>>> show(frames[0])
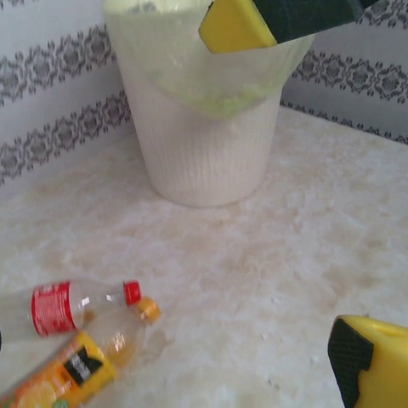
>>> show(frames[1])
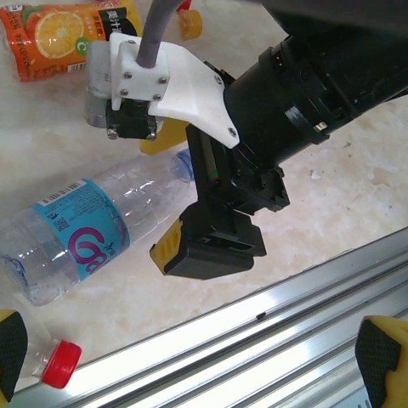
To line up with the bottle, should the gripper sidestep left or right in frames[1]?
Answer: Left
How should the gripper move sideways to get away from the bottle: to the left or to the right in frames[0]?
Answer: Right
